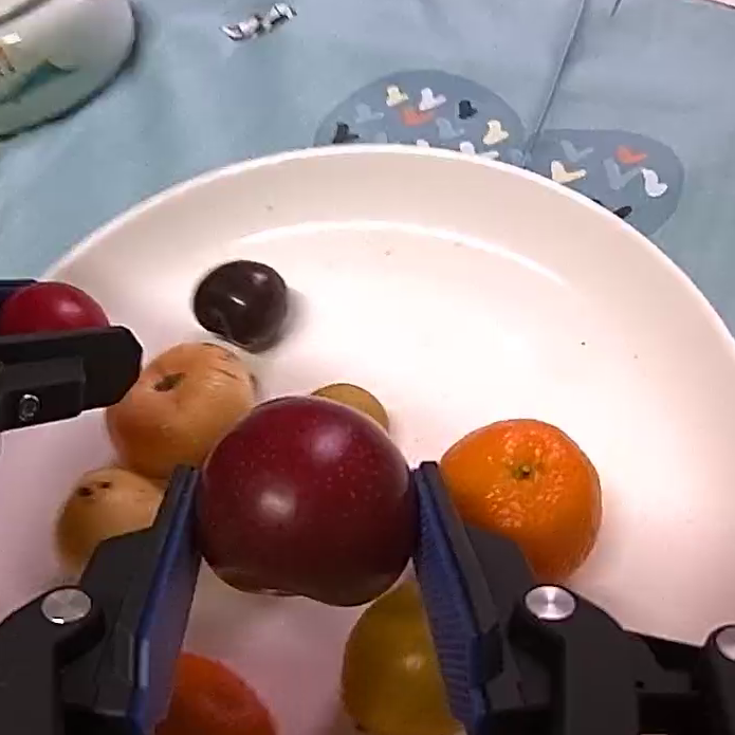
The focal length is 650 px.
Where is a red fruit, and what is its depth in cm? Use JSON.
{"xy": [304, 507], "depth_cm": 9.7}
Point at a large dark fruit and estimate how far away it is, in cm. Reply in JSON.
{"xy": [239, 297], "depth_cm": 21.1}
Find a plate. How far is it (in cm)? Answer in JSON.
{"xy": [474, 292], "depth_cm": 22.0}
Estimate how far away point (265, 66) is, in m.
0.341
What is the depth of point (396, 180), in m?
0.235
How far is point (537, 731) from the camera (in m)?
0.062
